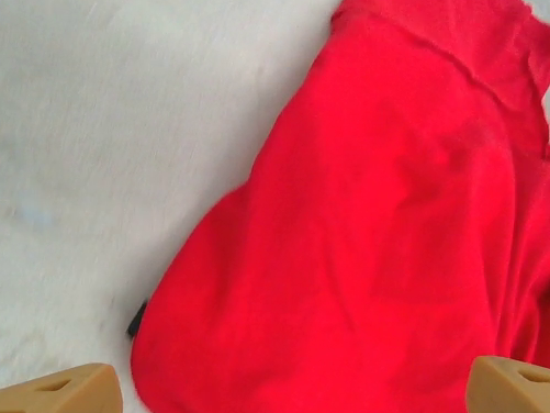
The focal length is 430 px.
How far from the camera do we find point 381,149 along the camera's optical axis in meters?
0.241

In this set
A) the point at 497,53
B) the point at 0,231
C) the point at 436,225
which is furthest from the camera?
the point at 497,53

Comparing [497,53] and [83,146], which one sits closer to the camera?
[83,146]

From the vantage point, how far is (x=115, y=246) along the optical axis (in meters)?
0.199

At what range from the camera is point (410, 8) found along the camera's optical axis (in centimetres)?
29.4

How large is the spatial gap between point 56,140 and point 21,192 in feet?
0.093

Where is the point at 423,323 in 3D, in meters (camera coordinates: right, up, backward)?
(0.077, -0.061, -0.218)

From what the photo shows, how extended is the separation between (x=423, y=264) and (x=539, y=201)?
0.374 ft

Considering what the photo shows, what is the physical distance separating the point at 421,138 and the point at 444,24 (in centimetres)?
11.4

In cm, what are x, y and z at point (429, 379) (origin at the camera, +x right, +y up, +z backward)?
(8.1, -9.0, -21.7)

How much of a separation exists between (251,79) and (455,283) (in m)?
0.159

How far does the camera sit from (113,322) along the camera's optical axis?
19.1 cm

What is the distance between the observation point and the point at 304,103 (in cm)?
23.2

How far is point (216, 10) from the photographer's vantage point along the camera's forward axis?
24.8 cm

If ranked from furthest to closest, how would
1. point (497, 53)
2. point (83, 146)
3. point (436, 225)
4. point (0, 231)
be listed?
point (497, 53) → point (436, 225) → point (83, 146) → point (0, 231)

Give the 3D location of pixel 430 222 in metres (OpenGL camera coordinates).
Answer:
(0.085, -0.009, -0.230)

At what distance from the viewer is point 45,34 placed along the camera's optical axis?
205mm

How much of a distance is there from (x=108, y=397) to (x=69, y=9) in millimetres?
194

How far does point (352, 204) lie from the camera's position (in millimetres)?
226

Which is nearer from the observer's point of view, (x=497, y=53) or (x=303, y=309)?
(x=303, y=309)

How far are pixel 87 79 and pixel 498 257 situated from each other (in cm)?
24.0

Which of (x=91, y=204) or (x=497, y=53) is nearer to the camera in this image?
(x=91, y=204)

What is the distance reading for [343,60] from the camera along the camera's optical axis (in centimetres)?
24.6
